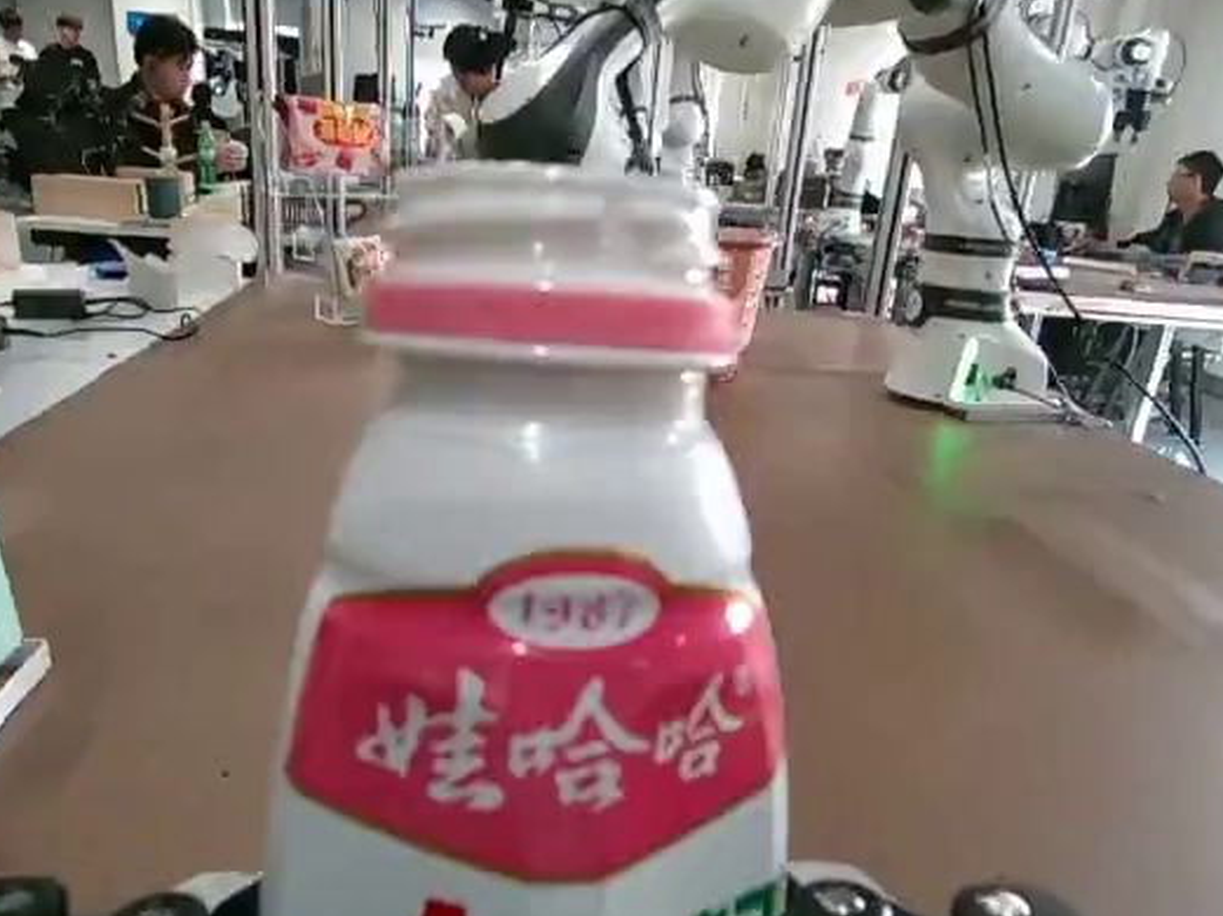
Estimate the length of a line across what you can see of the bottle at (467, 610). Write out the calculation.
True size ≈ 4.5 cm
Edge pixels: (303, 610), (764, 610)
Size in pixels = 764 − 303 = 461 px
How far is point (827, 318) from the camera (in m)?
1.778
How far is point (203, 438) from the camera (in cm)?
80.6
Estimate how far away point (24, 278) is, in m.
1.496
